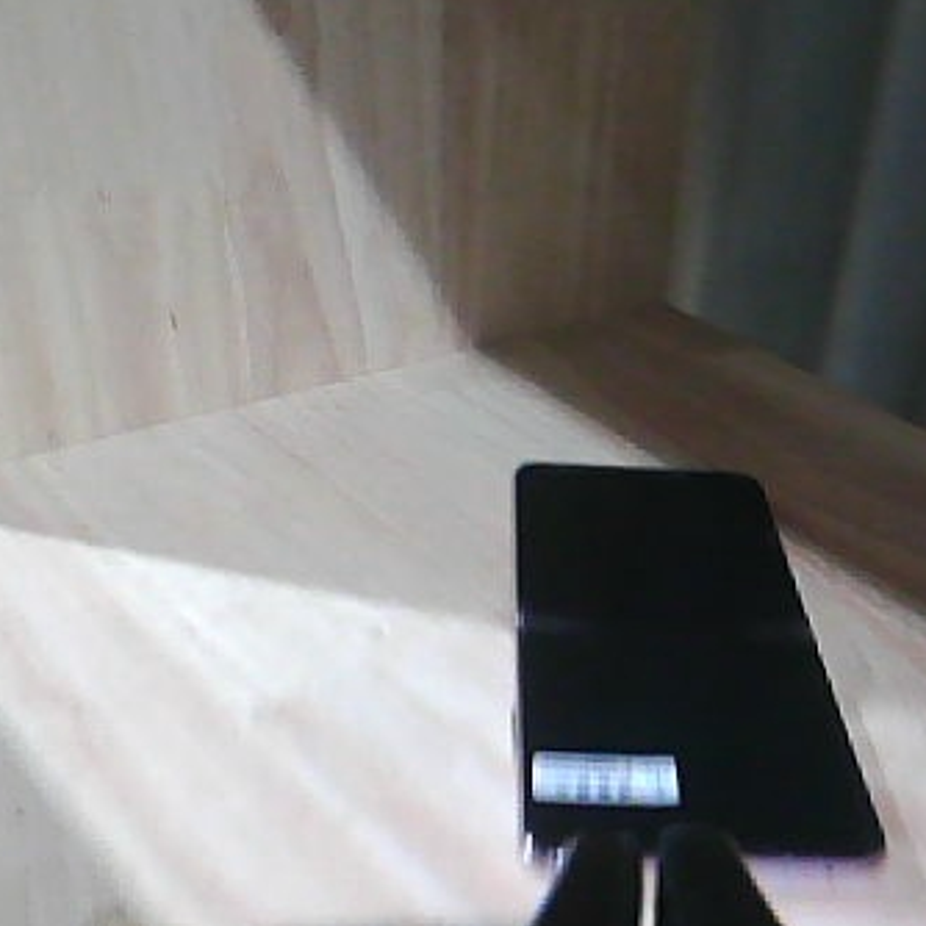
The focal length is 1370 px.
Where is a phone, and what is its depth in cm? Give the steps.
Position in the image: (675, 688)
Edge pixels: (519, 661), (819, 661)
Span in pixels = 819 - 519 = 300 px
True span ≈ 7.4 cm
Distance from the camera = focal length · true span / span in pixels = 1370 · 7.4 / 300 = 33.8 cm
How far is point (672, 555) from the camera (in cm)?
38.1
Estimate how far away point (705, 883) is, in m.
0.104
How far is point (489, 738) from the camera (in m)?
0.317
